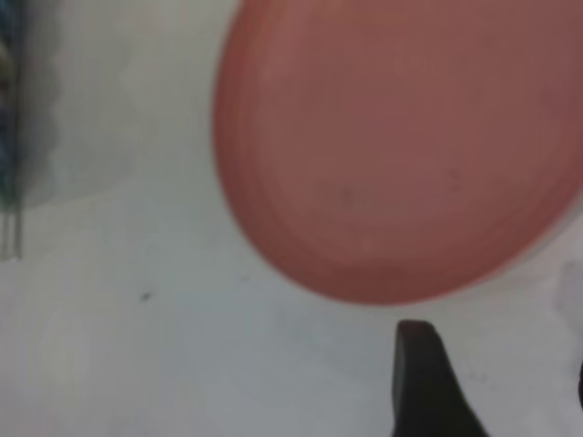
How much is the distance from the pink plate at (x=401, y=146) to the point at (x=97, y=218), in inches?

9.2in

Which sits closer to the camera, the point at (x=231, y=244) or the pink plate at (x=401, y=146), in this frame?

The pink plate at (x=401, y=146)

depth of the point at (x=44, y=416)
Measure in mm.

422mm

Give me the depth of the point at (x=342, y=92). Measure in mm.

284mm

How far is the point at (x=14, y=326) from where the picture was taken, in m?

0.452m

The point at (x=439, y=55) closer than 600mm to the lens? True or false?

True

